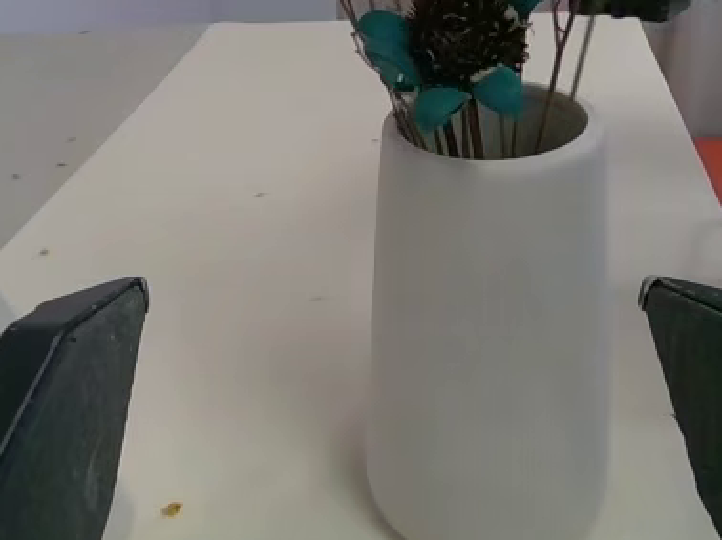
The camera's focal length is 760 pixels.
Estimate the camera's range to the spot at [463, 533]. 22.5 cm
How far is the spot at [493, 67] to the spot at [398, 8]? 3.0 cm
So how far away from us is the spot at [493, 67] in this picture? 16.8 cm
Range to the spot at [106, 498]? 8.6 cm
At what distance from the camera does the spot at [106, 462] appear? 8.6 cm
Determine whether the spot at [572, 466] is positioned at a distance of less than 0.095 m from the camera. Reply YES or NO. NO
